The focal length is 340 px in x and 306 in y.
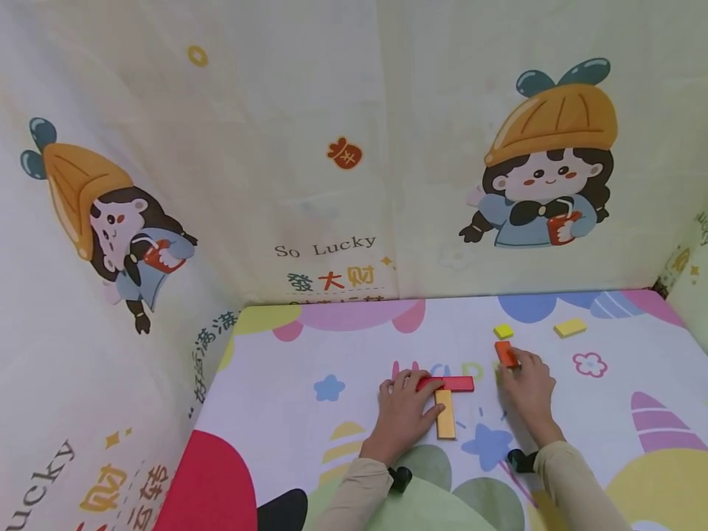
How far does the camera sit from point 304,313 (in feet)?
2.777

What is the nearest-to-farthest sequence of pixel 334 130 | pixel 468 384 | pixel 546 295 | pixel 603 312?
1. pixel 334 130
2. pixel 468 384
3. pixel 603 312
4. pixel 546 295

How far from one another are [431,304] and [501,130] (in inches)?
17.30

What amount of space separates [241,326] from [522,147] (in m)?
0.725

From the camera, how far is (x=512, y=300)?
2.519 ft

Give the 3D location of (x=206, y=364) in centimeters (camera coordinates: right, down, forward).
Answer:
(-37.3, 28.4, 92.1)

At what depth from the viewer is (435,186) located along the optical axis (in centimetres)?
61.4

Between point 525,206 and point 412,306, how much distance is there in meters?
0.347

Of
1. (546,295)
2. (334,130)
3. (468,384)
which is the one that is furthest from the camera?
(546,295)

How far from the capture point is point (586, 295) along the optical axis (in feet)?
2.455

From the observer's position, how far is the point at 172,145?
582mm

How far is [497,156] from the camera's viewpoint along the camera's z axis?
22.00 inches

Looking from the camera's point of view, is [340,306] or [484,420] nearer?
[484,420]

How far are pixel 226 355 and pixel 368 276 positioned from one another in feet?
1.213

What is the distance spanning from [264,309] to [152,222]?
323mm

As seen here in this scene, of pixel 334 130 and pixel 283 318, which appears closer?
pixel 334 130

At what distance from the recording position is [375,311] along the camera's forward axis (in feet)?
2.670

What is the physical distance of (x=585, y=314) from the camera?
701 millimetres

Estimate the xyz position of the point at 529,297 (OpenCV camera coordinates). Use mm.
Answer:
(415, 86, 767)

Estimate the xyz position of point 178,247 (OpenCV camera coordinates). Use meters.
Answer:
(-0.371, -0.042, 0.772)

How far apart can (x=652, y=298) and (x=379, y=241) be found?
0.635 m

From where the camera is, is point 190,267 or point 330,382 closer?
point 330,382

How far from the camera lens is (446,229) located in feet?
2.236
